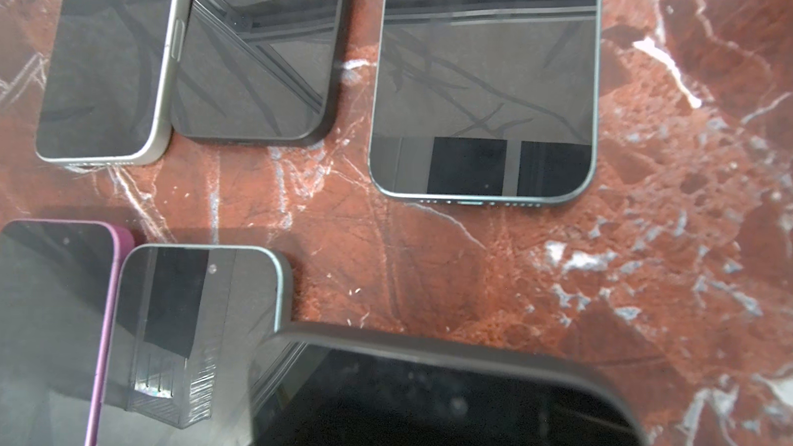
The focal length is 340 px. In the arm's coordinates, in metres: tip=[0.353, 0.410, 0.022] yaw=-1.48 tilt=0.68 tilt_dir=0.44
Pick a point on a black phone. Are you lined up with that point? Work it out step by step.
Black phone: pixel (264, 43)
Going straight down, the gripper lands at: (418, 417)
Offset right in the picture ≈ -0.060 m
Offset up in the picture ≈ 0.129 m
Picture right, in the arm's axes = (cos(yaw), sin(yaw)) = (cos(-1.48), sin(-1.48)) = (0.091, -0.996)
Picture up, in the arm's axes = (-sin(yaw), cos(yaw)) = (0.996, 0.091)
Move = offset right * picture right + offset up * picture up = -0.060 * (0.091, -0.996) + 0.129 * (0.996, 0.091) = (0.123, 0.071) m
New position = tip + move = (0.353, 0.410) + (0.123, 0.071) = (0.476, 0.481) m
Distance to move = sqrt(0.123^2 + 0.071^2) = 0.142 m
Lined up (within 0.02 m)? 0.142 >= 0.02, so no
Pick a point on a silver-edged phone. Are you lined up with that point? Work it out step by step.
Silver-edged phone: pixel (125, 6)
Going straight down, the gripper lands at: (418, 417)
Offset right in the picture ≈ -0.132 m
Offset up in the picture ≈ 0.159 m
Picture right, in the arm's axes = (cos(yaw), sin(yaw)) = (cos(-1.48), sin(-1.48)) = (0.091, -0.996)
Picture up, in the arm's axes = (-sin(yaw), cos(yaw)) = (0.996, 0.091)
Move = offset right * picture right + offset up * picture up = -0.132 * (0.091, -0.996) + 0.159 * (0.996, 0.091) = (0.146, 0.146) m
New position = tip + move = (0.353, 0.410) + (0.146, 0.146) = (0.499, 0.556) m
Distance to move = sqrt(0.146^2 + 0.146^2) = 0.206 m
Lined up (within 0.02 m)? 0.206 >= 0.02, so no
